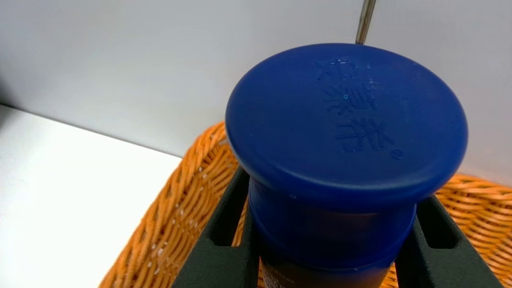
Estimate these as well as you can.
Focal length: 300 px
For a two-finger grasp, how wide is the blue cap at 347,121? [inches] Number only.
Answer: 2.0
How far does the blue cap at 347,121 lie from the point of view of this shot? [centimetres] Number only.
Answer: 6.2
